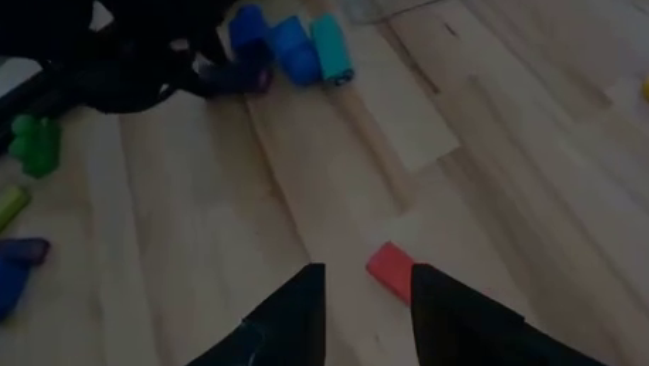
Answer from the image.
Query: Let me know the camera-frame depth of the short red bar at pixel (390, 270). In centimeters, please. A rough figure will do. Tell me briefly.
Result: It's roughly 29 cm from the lens.
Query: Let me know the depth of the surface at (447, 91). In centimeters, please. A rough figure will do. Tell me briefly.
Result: It's roughly 36 cm from the lens.
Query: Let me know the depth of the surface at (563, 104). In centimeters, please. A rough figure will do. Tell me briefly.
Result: It's roughly 32 cm from the lens.
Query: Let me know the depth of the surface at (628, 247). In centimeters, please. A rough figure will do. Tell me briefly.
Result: It's roughly 26 cm from the lens.
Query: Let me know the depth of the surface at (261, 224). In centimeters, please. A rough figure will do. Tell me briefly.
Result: It's roughly 37 cm from the lens.
